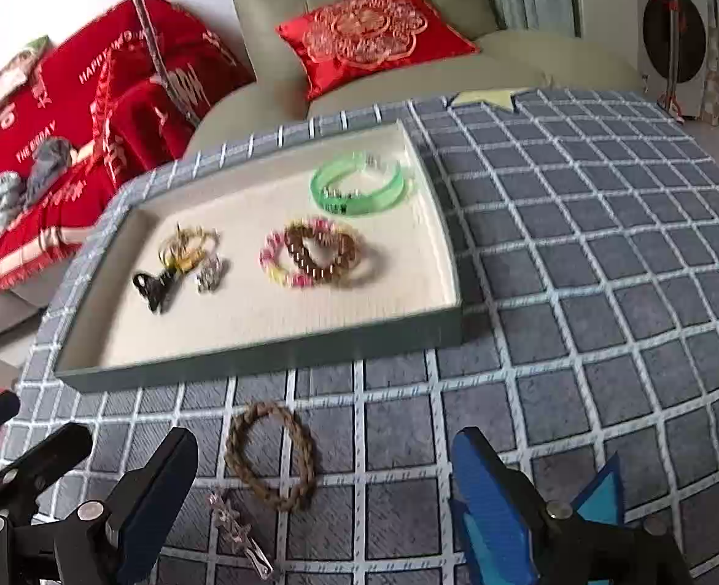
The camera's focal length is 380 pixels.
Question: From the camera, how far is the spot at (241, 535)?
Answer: 0.148 meters

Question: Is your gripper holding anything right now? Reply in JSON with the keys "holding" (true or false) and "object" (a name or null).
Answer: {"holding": false, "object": null}

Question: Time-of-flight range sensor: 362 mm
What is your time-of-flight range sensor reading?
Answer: 362 mm

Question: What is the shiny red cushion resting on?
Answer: The pale green sofa

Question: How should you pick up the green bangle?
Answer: Grip its band gently on one side and lift it slowly so it doesn't get squashed or snag on anything.

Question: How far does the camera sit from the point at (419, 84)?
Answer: 0.648 meters

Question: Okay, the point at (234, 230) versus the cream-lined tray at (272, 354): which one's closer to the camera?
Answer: The cream-lined tray at (272, 354)

